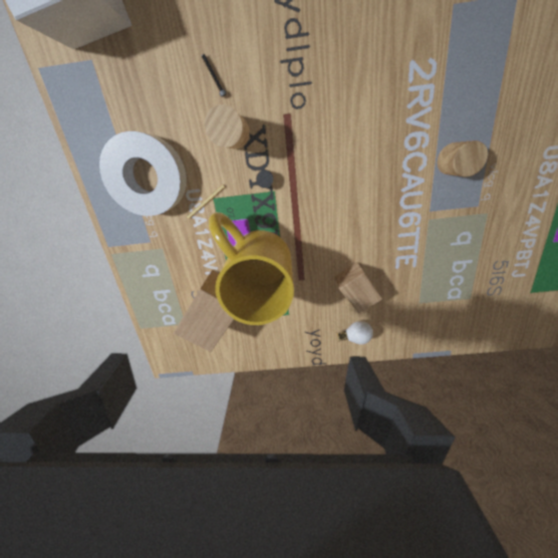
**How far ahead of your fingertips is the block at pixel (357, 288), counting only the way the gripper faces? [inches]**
I'd say 5.4 inches.

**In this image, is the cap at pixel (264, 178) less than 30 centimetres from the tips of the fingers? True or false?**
true

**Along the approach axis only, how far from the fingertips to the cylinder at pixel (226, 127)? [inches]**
About 5.0 inches along the axis.

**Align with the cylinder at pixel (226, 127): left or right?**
I'd say left.

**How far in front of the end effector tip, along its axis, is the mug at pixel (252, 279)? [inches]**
6.6 inches from the fingertips.

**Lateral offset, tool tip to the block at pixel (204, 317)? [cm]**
From here, 5.3 centimetres to the left.

